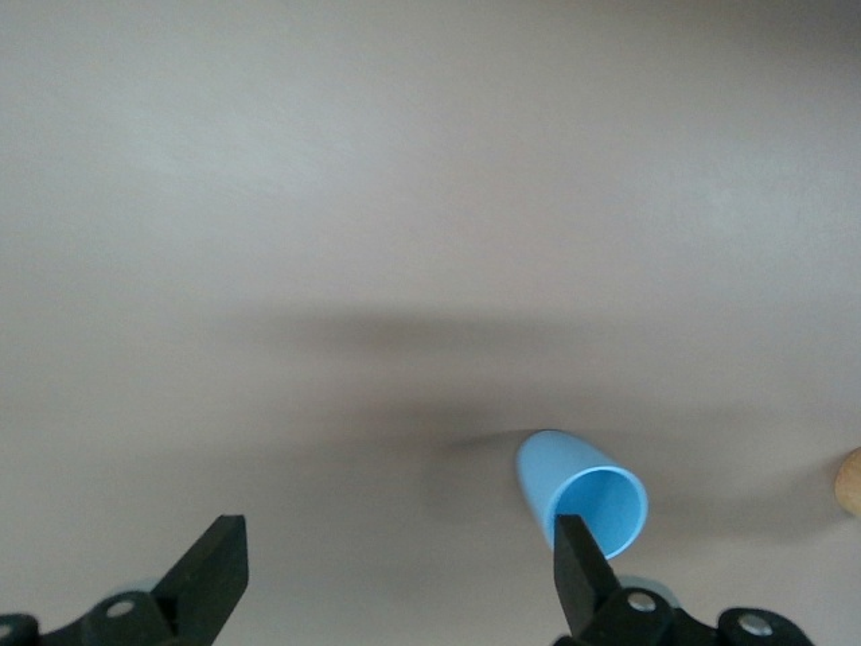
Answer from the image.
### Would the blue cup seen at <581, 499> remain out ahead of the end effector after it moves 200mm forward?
Yes.

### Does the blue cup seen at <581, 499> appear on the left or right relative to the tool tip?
Right.

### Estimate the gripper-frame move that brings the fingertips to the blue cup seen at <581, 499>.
Right 127mm, down 96mm, forward 243mm.

